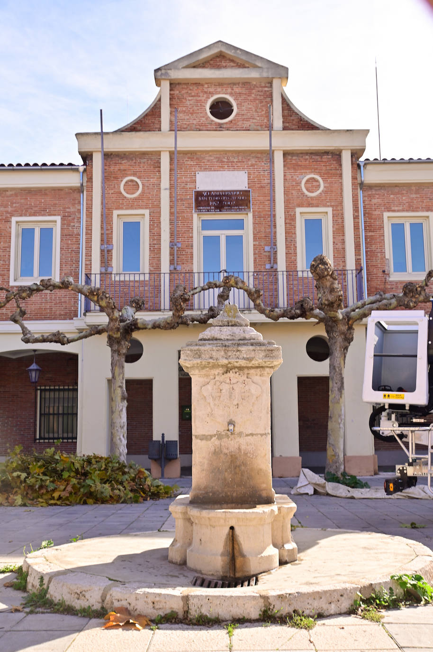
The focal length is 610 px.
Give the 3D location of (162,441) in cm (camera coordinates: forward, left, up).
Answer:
(1561, 139, -295)

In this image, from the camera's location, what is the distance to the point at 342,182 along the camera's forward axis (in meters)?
16.8

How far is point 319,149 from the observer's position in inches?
663

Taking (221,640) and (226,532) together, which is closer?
(221,640)

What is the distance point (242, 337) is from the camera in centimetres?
545

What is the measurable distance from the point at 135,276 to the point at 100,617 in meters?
12.8

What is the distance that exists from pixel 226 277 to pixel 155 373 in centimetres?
503

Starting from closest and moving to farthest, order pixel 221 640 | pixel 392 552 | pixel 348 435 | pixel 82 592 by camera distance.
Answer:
pixel 221 640 < pixel 82 592 < pixel 392 552 < pixel 348 435

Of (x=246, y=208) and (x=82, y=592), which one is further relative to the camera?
(x=246, y=208)

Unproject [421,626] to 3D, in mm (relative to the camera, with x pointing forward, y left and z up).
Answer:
(3902, -1316, -1924)

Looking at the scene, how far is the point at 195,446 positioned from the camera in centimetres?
528

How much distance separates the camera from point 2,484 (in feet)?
37.9

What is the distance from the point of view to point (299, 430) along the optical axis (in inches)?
758

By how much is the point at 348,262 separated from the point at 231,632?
44.6ft

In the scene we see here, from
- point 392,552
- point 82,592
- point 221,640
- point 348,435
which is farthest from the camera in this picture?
point 348,435

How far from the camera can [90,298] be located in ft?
40.7

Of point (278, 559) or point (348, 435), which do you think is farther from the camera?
point (348, 435)

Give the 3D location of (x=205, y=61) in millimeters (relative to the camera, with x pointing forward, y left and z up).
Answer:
(17156, 300, 7442)

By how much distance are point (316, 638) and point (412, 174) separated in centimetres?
1549

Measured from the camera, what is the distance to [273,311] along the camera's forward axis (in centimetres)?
1296

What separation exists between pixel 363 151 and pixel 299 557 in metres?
13.8

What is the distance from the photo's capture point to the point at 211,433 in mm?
5242

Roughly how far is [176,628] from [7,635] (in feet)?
3.52
